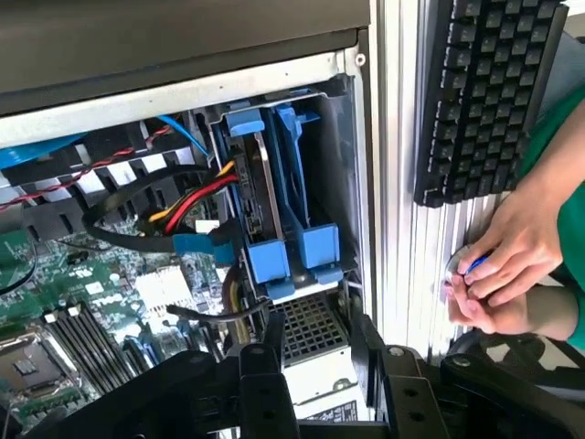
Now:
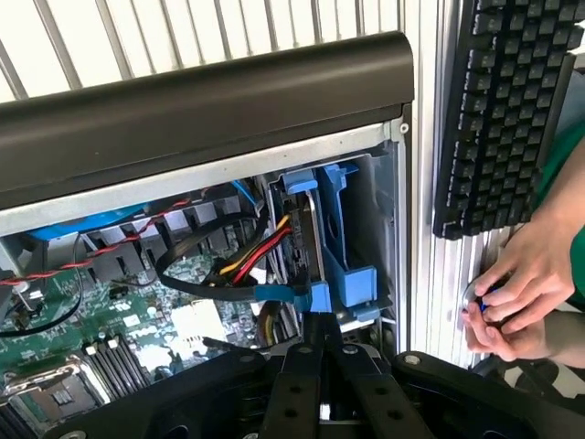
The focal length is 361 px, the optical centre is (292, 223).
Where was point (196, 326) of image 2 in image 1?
[163, 295]
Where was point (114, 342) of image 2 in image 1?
[75, 309]
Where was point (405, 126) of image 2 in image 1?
[361, 57]
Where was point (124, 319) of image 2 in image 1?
[86, 286]
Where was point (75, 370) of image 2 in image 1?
[36, 339]
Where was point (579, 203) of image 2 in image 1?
[568, 172]
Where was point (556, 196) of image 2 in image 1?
[544, 165]
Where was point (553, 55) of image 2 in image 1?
[544, 5]
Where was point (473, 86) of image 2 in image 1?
[457, 38]
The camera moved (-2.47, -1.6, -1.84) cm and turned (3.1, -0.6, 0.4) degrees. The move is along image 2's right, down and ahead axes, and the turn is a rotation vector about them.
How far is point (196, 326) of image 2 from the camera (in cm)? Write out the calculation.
Match in image 1: (163, 295)
Lens distortion: small
Corrected for the turn = (163, 295) rotated by (-3.1, 0.6, -0.4) degrees = (166, 316)
Parallax in x = 166 − 196 = -30 px
Pixels from centre = 166 − 292 = -126 px
Depth = (focal length × move right − pixels from centre × move ahead) / parallax = (361 × (-2.47) − (-126) × (-1.84)) / (-30) = (-891.67 − 231.84) / (-30) = -1123.51 / (-30) = 37.5 cm
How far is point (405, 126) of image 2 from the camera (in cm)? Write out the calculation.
Match in image 1: (361, 57)
Lens distortion: small
Corrected for the turn = (361, 57) rotated by (-3.1, 0.6, -0.4) degrees = (362, 79)
Parallax in y = 79 − 126 = -47 px
Pixels from centre = 79 − 223 = -144 px
Depth = (focal length × move down − pixels from centre × move ahead) / parallax = (361 × (-1.6) − (-144) × (-1.84)) / (-47) = (-577.6 − 264.96) / (-47) = -842.56 / (-47) = 17.9 cm
